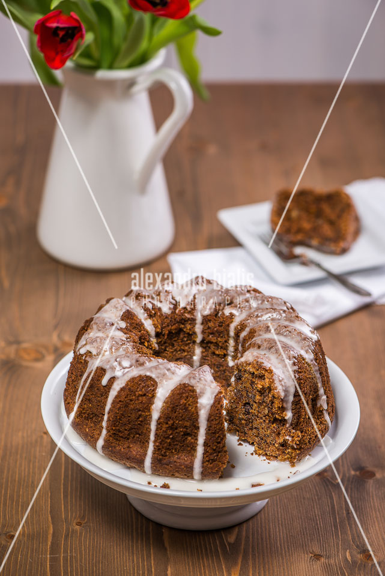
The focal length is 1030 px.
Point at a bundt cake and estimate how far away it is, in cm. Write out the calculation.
Location: (179, 385)
Edges: (66, 380), (328, 378)
Size in the image = √((328 - 66)² + (380 - 378)²) = 262 px
Physical size ≈ 22.2 cm
Distance from the camera = focal length × physical size / size in the image = 1030 × 22.2 / 262 = 87.3 cm
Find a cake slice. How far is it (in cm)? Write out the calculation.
Location: (317, 219)
Edges: (271, 210), (359, 228)
Size in the image = √((359 - 271)² + (228 - 210)²) = 90 px
Physical size ≈ 10.7 cm
Distance from the camera = focal length × physical size / size in the image = 1030 × 10.7 / 90 = 122.5 cm
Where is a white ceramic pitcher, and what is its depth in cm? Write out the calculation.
Location: (111, 168)
Edges: (91, 267), (131, 69)
Size in the image = √((131 - 91)² + (267 - 69)²) = 202 px
Physical size ≈ 22.4 cm
Distance from the camera = focal length × physical size / size in the image = 1030 × 22.4 / 202 = 114.2 cm
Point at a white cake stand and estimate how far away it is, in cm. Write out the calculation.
Location: (205, 494)
Edges: (63, 451), (339, 456)
Size in the image = √((339 - 63)² + (456 - 451)²) = 276 px
Physical size ≈ 23.0 cm
Distance from the camera = focal length × physical size / size in the image = 1030 × 23.0 / 276 = 85.8 cm
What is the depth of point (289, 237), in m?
1.22
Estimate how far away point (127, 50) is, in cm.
107.4
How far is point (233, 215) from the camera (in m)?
1.27
